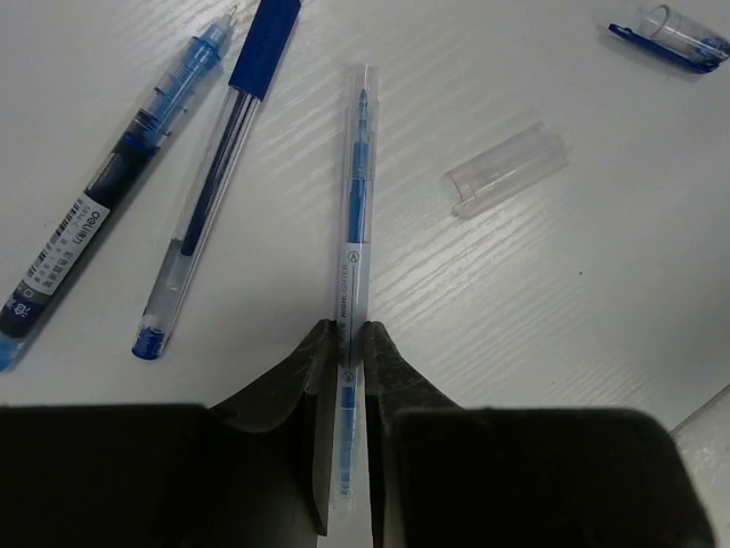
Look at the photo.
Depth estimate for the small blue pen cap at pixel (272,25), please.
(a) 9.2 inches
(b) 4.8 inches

(b)

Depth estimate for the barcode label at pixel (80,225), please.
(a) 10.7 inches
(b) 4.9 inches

(b)

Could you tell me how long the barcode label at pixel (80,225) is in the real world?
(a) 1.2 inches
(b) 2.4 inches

(a)

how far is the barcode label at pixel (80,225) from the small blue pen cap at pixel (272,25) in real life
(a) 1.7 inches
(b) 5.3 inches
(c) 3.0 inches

(c)

